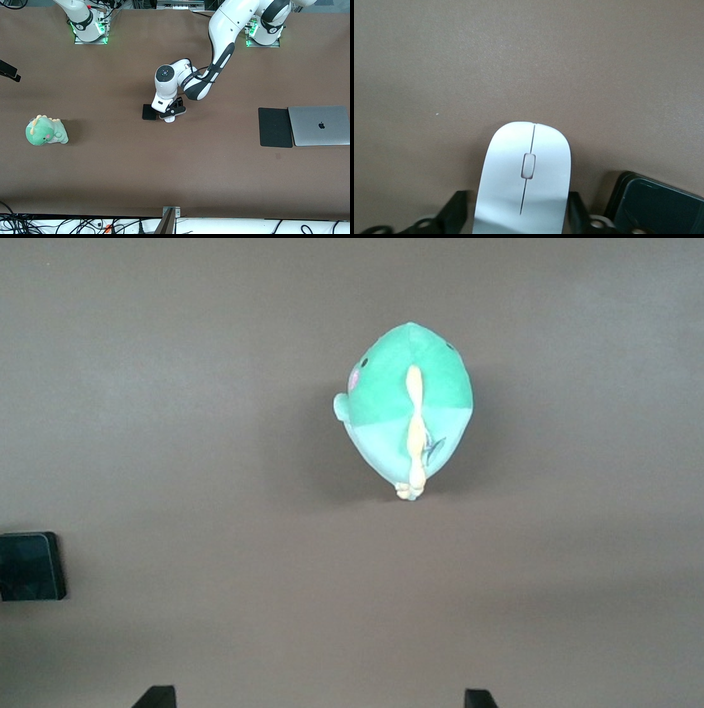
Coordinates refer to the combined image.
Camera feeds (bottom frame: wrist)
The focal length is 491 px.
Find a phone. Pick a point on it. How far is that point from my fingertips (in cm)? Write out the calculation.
Where the fingertips would meet: pixel (324, 700), depth ≈ 16.4 cm
Phone: pixel (28, 565), depth ≈ 58.5 cm
Forward = object depth - fingertip depth = 58.5 - 16.4 = 42.1 cm
Right of the fingertips ≈ -38.6 cm
Down from the fingertips ≈ -0.8 cm
Distance = sqrt(forward^2 + right^2 + down^2) = sqrt(42.1^2 + (-38.6)^2 + (-0.8)^2) = 57.1 cm
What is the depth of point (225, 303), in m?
0.536
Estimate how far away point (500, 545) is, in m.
0.571
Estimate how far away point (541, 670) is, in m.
0.595
